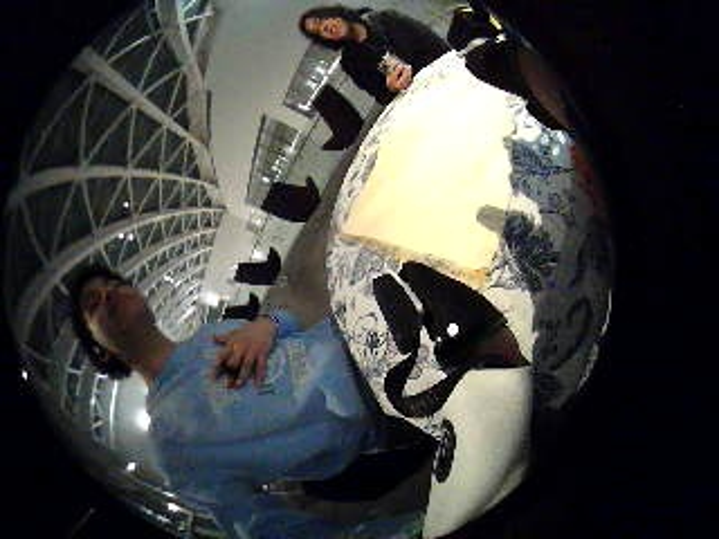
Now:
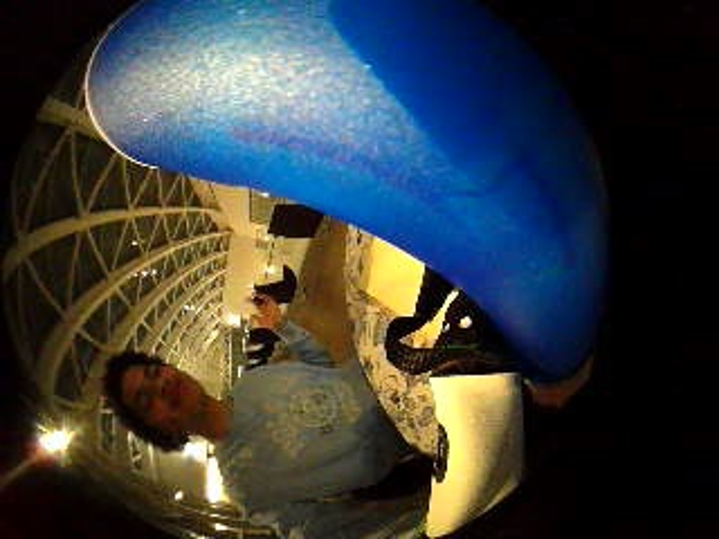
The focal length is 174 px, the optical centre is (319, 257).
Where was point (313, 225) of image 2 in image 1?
[307, 211]
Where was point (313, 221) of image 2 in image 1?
[308, 206]
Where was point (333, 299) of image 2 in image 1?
[314, 288]
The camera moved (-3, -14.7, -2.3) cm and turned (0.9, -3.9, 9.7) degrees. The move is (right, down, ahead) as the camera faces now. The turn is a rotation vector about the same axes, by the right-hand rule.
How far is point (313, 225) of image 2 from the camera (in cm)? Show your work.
Match in image 1: (307, 211)
Lens distortion: small
Corrected for the turn = (307, 211) rotated by (-0.9, 3.9, -9.7) degrees = (312, 216)
Shift in y = 216 - 225 = -9 px, too small to triangulate
Estimated depth: about 277.4 cm
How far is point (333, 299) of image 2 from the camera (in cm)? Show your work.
Match in image 1: (314, 288)
Lens distortion: small
Corrected for the turn = (314, 288) rotated by (-0.9, 3.9, -9.7) degrees = (331, 290)
Shift in y = 290 - 299 = -9 px, too small to triangulate
Estimated depth: about 250.3 cm
